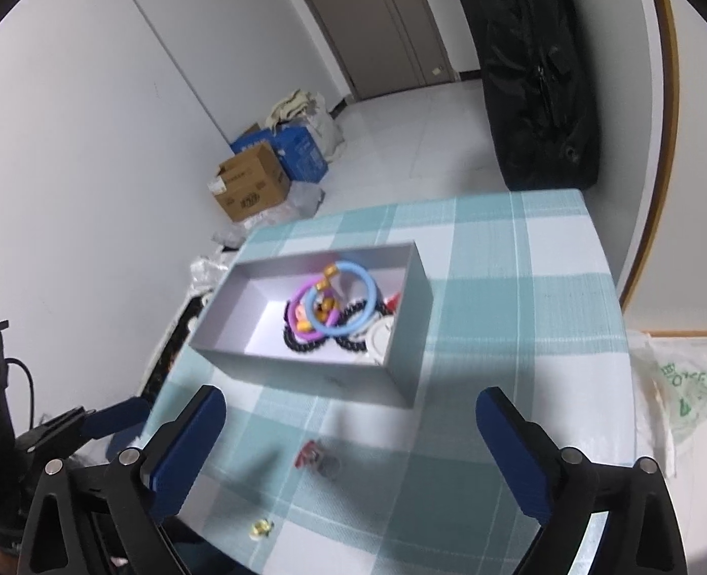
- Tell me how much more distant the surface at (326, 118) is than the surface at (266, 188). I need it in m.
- The difference in camera distance, the surface at (326, 118) minus the surface at (266, 188), is 0.35 m.
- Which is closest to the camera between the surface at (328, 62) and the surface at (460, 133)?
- Out of the surface at (328, 62) and the surface at (460, 133), closest to the camera is the surface at (460, 133).
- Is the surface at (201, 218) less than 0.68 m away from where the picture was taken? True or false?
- false
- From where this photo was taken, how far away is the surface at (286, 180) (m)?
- The surface at (286, 180) has a depth from the camera of 1.23 m.
